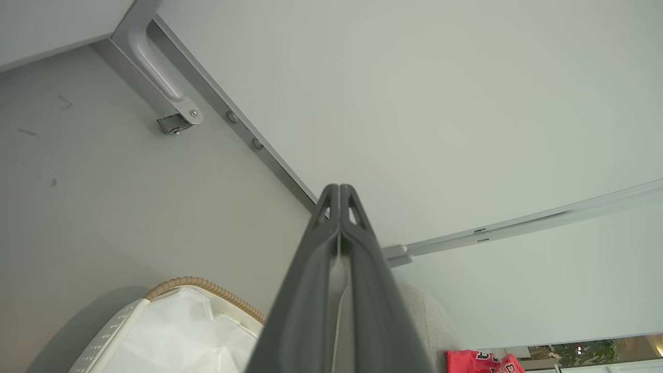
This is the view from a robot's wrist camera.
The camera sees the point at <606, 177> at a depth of 23 inches.
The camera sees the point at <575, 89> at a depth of 19 inches.
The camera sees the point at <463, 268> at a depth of 36 inches.
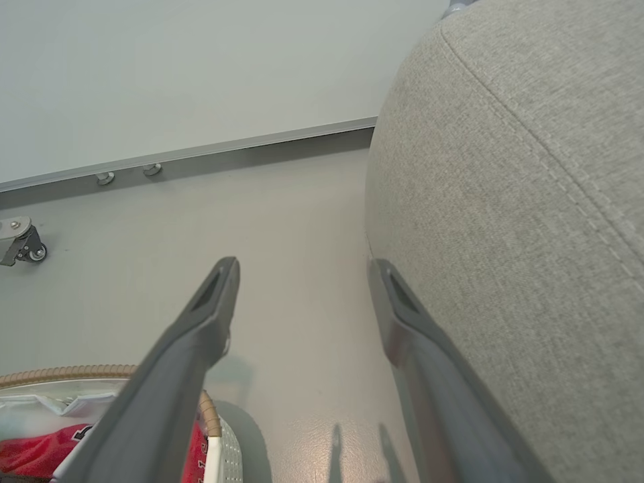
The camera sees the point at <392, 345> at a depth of 3 inches.
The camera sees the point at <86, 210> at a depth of 24 inches.
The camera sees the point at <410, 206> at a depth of 8 inches.
